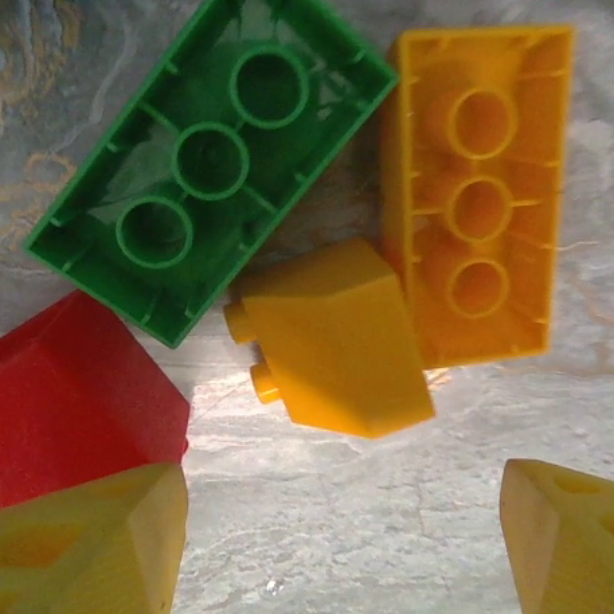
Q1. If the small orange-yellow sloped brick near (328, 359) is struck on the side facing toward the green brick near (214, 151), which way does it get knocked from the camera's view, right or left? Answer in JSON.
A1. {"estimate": "right"}

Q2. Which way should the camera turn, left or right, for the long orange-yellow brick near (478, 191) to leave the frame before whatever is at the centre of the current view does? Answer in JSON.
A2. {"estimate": "left"}

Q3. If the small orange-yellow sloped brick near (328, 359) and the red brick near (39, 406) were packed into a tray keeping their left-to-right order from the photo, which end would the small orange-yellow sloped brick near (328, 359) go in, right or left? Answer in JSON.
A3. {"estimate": "right"}

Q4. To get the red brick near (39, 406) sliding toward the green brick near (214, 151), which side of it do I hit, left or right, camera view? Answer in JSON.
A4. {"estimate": "left"}

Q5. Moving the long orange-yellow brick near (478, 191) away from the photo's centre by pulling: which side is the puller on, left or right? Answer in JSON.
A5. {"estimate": "right"}

